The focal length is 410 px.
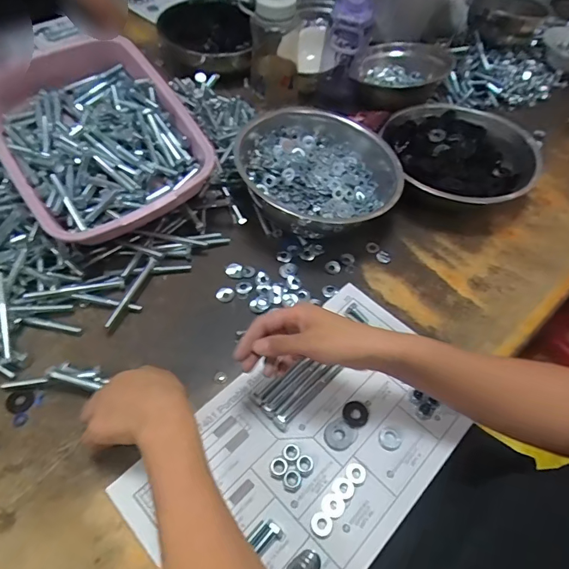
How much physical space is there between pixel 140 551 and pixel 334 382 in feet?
0.848

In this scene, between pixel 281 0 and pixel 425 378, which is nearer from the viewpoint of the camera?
pixel 425 378

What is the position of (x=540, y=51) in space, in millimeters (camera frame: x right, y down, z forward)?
(604, -550, 974)

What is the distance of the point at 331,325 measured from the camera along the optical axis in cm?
39.5

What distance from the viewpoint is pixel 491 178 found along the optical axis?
2.286 feet

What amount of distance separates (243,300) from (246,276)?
41mm

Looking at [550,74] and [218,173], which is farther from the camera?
[550,74]

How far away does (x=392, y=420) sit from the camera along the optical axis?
1.550 feet

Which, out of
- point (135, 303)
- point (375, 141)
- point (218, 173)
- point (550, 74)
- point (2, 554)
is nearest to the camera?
point (2, 554)

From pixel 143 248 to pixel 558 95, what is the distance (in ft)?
3.150

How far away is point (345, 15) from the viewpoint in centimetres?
63.6

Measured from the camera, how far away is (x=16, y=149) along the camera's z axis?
1.743ft

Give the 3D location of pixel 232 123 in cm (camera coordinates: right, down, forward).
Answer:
(-9.1, -28.1, 72.2)

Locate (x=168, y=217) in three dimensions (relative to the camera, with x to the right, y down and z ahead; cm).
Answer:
(-17.9, -10.4, 63.8)

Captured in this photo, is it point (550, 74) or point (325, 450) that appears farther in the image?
point (550, 74)

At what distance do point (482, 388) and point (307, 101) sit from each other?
671 mm

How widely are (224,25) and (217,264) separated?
0.636 meters

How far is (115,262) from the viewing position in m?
0.587

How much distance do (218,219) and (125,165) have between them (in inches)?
5.99

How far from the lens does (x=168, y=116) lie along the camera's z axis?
58.5cm

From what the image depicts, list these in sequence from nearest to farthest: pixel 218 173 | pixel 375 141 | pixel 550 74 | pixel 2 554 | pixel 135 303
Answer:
pixel 2 554 → pixel 135 303 → pixel 218 173 → pixel 375 141 → pixel 550 74

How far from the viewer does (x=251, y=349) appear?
1.330 feet

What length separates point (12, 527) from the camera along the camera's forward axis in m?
0.398
